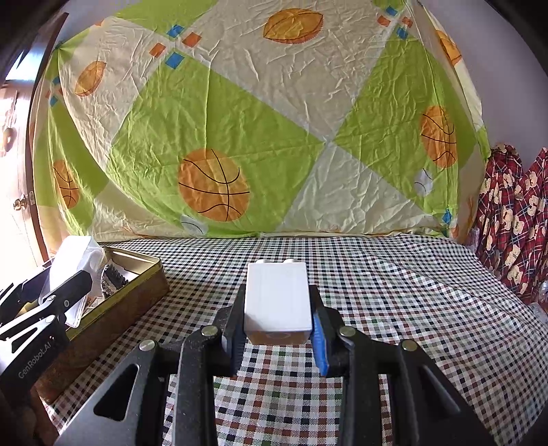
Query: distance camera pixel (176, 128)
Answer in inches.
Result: Its depth is about 14.3 in.
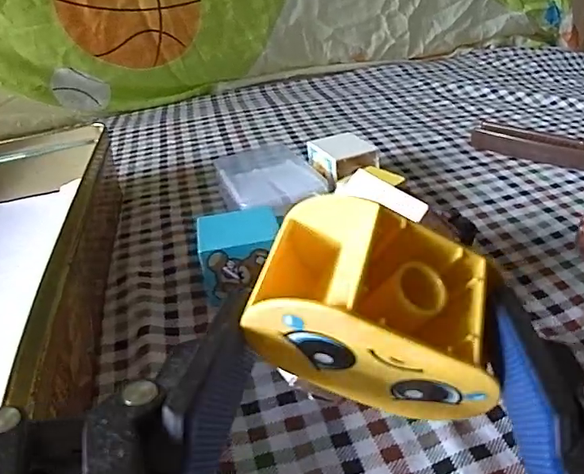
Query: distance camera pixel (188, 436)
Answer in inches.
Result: Its depth is about 3.1 in.
